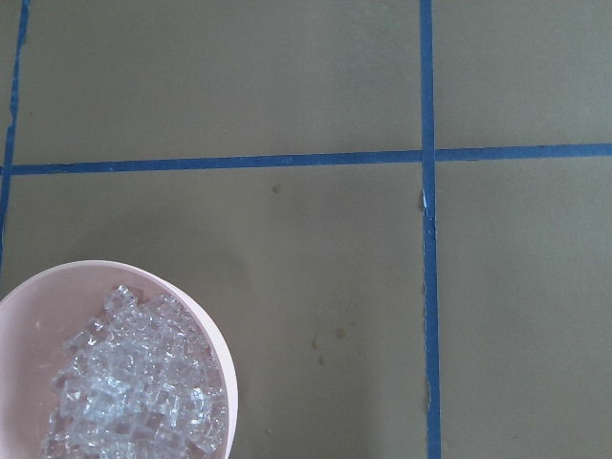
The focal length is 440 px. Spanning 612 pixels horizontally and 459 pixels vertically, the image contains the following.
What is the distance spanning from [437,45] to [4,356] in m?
0.43

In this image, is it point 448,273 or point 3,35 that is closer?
point 448,273

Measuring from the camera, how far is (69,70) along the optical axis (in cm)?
44.1

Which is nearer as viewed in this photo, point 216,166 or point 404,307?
point 404,307

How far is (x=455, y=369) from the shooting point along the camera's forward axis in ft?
1.14

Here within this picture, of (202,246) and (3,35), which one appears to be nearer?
(202,246)

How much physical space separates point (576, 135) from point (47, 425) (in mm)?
488

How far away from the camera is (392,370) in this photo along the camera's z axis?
356mm

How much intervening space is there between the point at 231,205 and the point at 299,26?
17.6 centimetres

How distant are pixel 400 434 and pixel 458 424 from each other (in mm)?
46

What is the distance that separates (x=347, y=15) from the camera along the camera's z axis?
0.40 metres

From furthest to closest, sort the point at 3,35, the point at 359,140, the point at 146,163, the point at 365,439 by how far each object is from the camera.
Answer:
the point at 3,35 → the point at 146,163 → the point at 359,140 → the point at 365,439

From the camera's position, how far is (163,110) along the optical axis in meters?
0.42

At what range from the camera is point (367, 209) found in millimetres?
375

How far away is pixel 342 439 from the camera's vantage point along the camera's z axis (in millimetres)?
355

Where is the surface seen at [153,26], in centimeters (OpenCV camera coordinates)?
(-15.0, -19.7, 43.2)

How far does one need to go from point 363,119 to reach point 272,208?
11.2 cm

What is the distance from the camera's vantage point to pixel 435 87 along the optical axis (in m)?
0.38

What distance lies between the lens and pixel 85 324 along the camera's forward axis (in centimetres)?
36.6

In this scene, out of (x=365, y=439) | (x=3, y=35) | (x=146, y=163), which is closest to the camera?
(x=365, y=439)

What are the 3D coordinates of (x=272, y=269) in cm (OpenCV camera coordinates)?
(-3.0, 3.6, 38.2)

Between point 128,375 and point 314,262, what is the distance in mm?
168

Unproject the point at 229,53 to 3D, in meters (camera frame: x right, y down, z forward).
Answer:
(-0.072, -0.164, 0.415)
